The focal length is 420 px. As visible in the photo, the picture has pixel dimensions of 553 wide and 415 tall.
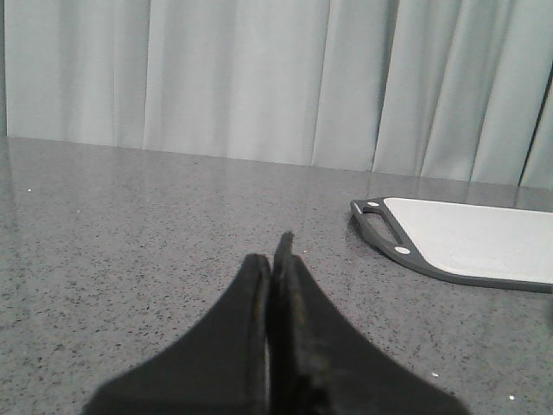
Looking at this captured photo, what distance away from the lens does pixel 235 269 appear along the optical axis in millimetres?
374

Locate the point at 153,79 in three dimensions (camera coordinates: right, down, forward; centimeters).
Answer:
(-22.2, -19.4, 76.3)

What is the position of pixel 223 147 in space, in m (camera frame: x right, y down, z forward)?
(-0.102, -0.077, 0.801)

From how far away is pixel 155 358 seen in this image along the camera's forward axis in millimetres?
67

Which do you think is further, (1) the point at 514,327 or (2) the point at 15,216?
(2) the point at 15,216

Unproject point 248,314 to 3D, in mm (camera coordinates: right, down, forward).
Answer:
(-6, 25, 85)

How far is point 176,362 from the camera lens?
0.065 metres

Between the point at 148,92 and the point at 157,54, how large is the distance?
0.068 m

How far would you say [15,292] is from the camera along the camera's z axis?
1.012 ft

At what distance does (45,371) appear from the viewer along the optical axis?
0.238 m

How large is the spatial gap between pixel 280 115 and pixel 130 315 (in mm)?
544

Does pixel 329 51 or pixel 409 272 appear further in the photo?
pixel 329 51

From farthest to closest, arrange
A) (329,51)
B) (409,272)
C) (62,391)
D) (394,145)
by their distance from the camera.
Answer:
(394,145), (329,51), (409,272), (62,391)

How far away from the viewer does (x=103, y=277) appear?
34.1 cm

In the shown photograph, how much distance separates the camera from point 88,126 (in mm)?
789

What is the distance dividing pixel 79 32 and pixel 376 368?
0.818 m

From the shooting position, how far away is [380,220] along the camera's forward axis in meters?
0.533

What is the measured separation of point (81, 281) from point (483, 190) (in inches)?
26.08

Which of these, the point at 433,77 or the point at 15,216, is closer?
the point at 15,216

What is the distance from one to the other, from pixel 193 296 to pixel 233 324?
0.842ft

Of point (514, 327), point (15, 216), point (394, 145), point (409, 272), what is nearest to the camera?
point (514, 327)

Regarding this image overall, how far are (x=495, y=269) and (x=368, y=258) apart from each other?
0.122m

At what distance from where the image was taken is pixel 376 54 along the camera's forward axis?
0.746 metres
